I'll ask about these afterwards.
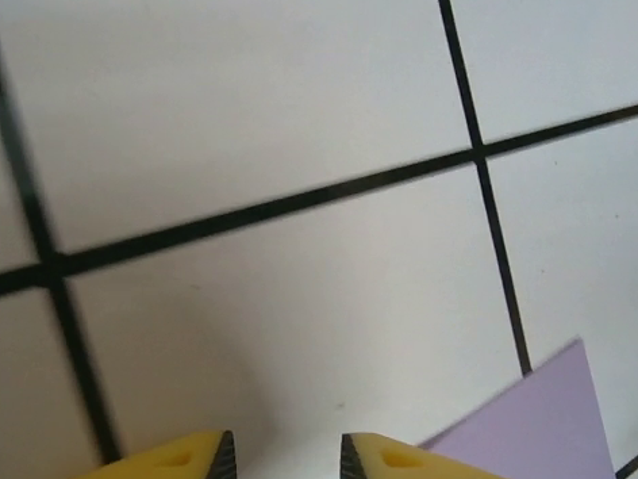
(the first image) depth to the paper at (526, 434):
13.7 cm.
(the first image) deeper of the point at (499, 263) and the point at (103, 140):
The point at (499, 263).
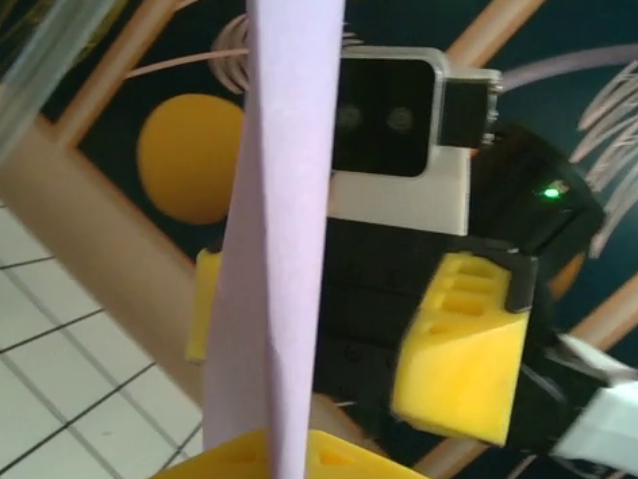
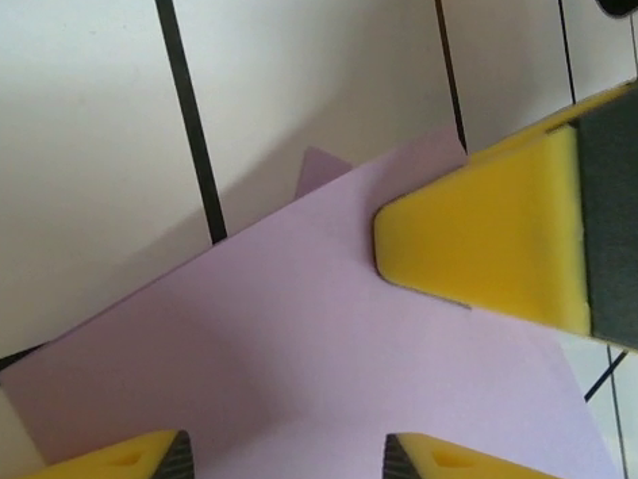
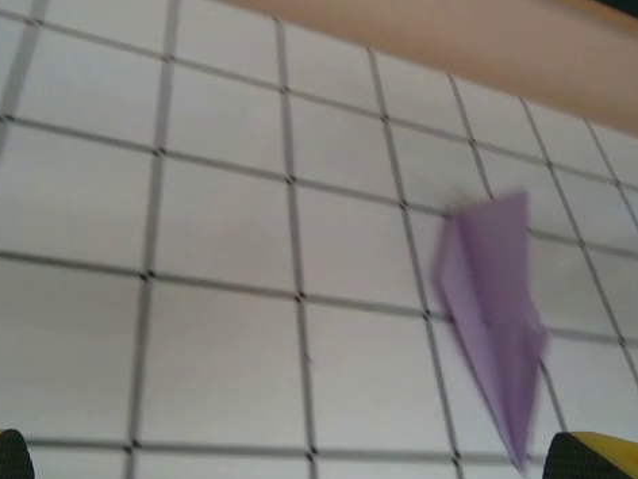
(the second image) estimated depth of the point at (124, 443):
54.2 cm.
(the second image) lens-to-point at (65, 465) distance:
46.4 cm.
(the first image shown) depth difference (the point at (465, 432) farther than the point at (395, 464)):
4.8 cm.
